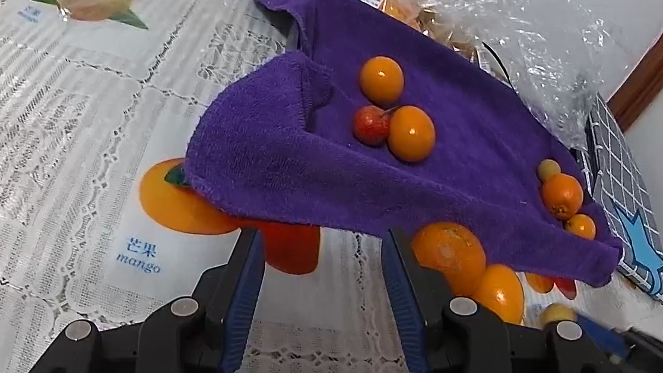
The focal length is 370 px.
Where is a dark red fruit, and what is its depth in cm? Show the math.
Location: (370, 125)
Endpoints: (369, 145), (373, 105)
Size in the image = sqrt((373 - 369)^2 + (145 - 105)^2) = 40 px
Physical size ≈ 2.4 cm
Distance from the camera = focal length * physical size / size in the image = 370 * 2.4 / 40 = 22.2 cm
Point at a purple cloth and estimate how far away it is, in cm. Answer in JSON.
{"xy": [274, 148], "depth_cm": 14.9}
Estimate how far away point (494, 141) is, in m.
0.320
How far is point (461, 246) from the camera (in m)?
0.164
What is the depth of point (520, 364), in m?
0.062
